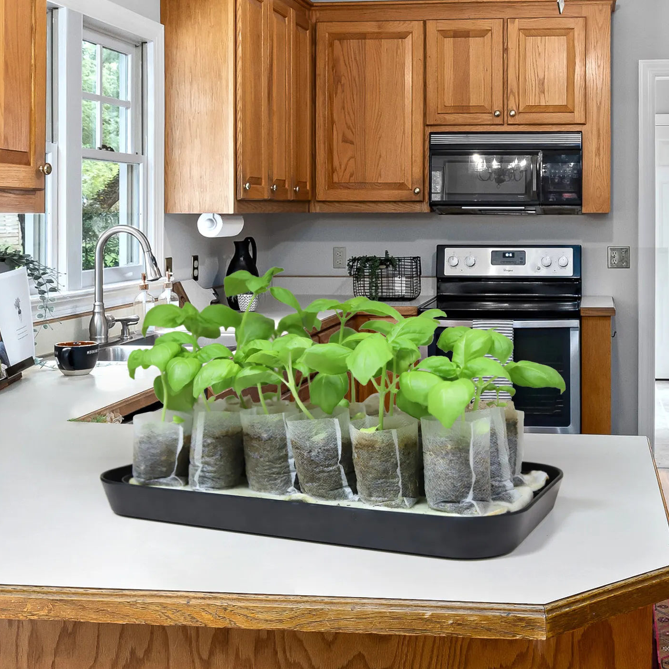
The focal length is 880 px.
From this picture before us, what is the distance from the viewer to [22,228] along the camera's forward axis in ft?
8.90

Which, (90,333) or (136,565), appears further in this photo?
(90,333)

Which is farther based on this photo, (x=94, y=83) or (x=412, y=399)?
(x=94, y=83)

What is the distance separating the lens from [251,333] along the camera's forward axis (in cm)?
103

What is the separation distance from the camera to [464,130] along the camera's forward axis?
411cm

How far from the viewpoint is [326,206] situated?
167 inches

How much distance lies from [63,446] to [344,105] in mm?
3082

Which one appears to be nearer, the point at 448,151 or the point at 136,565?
the point at 136,565

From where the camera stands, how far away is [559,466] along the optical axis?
1.20 meters

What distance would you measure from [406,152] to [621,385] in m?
1.57

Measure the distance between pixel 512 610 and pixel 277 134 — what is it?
323 cm

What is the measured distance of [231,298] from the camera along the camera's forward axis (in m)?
3.94

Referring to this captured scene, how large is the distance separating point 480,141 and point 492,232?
0.55 meters

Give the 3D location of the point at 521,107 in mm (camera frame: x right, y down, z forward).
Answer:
(861, -1043, 4030)

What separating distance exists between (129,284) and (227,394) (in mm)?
902

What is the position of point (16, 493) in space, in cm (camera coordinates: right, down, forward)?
(-40, 20, 111)

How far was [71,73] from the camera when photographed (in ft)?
9.44

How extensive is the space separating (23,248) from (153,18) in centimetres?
116

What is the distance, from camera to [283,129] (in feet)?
12.6

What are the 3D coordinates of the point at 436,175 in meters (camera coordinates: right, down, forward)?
(0.48, -0.74, 4.08)

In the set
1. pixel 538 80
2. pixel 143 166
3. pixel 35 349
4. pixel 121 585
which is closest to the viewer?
pixel 121 585

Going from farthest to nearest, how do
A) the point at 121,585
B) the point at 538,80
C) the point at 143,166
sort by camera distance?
the point at 538,80
the point at 143,166
the point at 121,585

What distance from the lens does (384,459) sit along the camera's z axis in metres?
0.90
